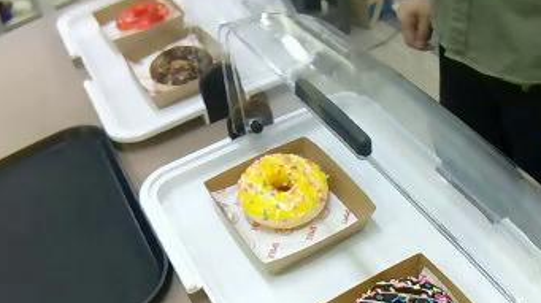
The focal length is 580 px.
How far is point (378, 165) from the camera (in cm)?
39.4
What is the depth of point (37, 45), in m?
0.967
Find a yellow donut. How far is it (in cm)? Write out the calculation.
Location: (284, 187)
Edges: (240, 191), (327, 191)
Span in pixels = 327 - 240 = 87 px
True span ≈ 9.0 cm
Distance = focal length · true span / span in pixels = 580 · 9.0 / 87 = 60.0 cm
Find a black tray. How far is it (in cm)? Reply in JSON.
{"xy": [48, 251], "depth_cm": 61.0}
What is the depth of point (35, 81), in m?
0.871
